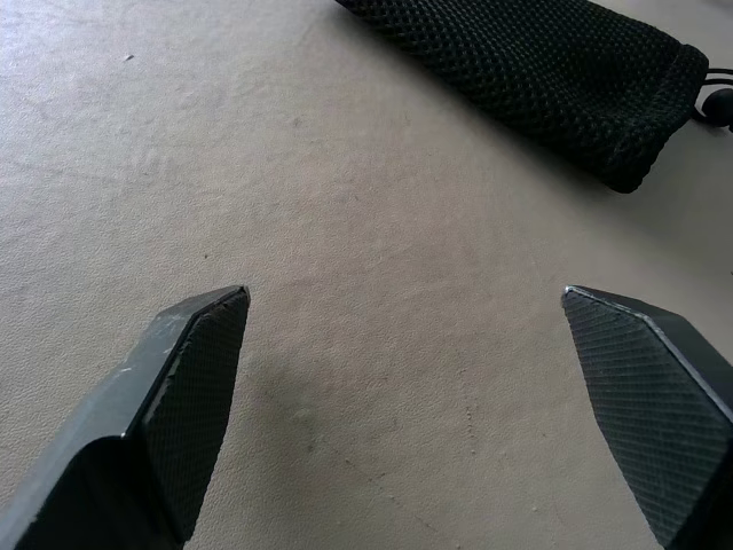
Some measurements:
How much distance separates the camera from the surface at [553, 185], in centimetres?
~16.7 centimetres

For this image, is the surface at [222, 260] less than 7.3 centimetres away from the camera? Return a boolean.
false

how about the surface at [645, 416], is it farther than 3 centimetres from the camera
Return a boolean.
true

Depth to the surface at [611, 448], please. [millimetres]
~86 millimetres

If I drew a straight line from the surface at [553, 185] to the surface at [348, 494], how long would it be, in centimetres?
~12.8 centimetres

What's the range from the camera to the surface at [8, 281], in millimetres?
~107 millimetres

